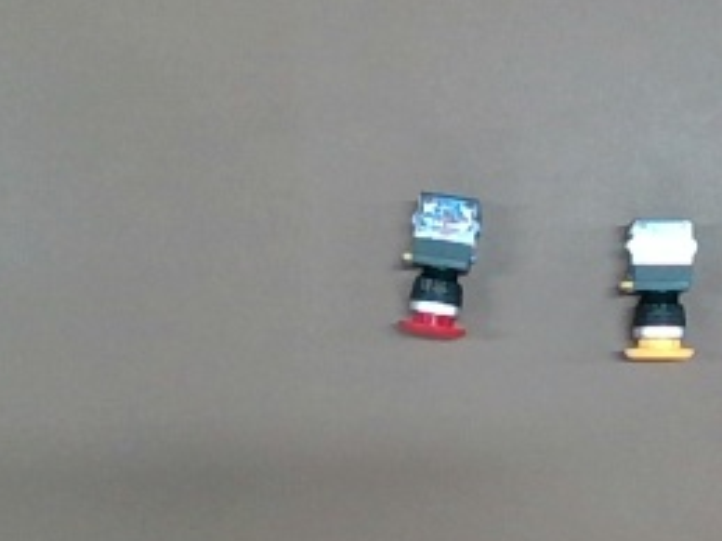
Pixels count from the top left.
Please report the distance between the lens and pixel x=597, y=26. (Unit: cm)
61.7
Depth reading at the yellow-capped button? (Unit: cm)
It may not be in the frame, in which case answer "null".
58.6
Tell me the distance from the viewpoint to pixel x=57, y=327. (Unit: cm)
66.7
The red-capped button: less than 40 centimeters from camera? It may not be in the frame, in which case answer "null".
no
